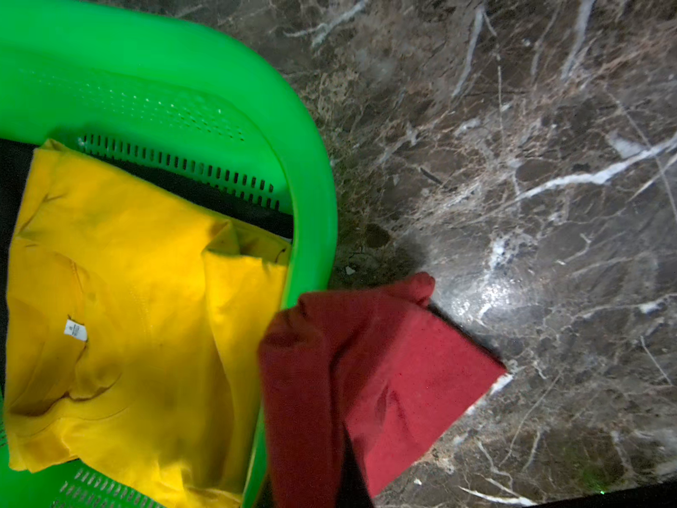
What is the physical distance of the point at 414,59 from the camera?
175mm

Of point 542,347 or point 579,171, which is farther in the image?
point 542,347

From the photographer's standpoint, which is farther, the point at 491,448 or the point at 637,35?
the point at 491,448

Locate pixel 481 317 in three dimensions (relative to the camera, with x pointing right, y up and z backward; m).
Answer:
(0.098, -0.041, -0.210)

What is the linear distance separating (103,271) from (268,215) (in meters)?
0.118

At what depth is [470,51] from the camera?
0.172 metres

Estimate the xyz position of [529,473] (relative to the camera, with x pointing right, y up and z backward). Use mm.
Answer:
(147, -159, -237)

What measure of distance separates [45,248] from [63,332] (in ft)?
0.217

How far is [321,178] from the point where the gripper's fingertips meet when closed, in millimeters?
79

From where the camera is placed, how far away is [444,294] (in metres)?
0.208

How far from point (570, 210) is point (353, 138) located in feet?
0.450

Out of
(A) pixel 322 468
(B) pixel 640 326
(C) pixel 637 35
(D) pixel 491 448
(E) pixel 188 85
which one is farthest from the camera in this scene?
(D) pixel 491 448

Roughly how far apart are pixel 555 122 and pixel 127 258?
0.892ft

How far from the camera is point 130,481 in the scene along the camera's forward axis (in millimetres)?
194

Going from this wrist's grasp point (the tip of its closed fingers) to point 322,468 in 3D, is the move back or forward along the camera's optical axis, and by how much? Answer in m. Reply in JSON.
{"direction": "back", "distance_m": 0.027}

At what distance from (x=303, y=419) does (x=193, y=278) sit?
13.6 centimetres

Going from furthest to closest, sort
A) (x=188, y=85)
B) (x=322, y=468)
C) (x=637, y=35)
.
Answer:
(x=637, y=35) > (x=188, y=85) > (x=322, y=468)

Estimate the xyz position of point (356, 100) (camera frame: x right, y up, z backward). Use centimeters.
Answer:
(1.0, 9.0, -18.3)

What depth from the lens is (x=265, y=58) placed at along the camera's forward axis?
0.181m

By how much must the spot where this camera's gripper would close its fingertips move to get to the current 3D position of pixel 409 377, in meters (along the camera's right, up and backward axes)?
(0.060, -0.032, -0.118)

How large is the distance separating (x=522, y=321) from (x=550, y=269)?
0.037m

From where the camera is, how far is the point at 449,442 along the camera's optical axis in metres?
0.238

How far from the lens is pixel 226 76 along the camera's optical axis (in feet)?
0.306

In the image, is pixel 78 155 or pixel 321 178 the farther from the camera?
pixel 78 155

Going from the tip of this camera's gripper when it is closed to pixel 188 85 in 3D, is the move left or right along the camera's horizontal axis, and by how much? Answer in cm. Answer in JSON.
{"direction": "left", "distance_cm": 4.3}

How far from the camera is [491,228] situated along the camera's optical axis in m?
0.195

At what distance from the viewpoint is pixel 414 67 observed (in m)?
0.176
